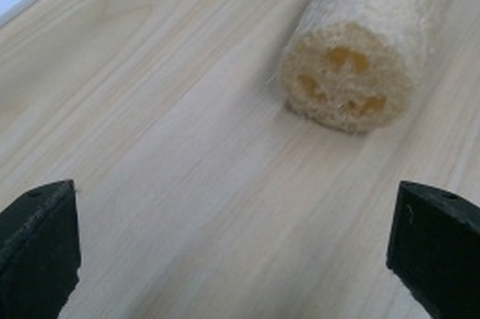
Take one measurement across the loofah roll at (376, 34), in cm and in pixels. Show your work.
Real size ≈ 4.3 cm
Endpoints: (306, 8), (427, 53)
Apparent size = sqrt((427 - 306)^2 + (53 - 8)^2) = 129 px
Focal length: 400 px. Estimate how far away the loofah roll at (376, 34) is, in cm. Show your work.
Depth = focal length * real size / apparent size = 400 * 4.3 / 129 = 13.3 cm
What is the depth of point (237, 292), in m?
0.131
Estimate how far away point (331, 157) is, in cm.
15.4
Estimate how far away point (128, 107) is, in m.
0.166
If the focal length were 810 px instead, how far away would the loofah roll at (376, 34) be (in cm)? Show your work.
Depth = focal length * real size / apparent size = 810 * 4.3 / 129 = 27.0 cm
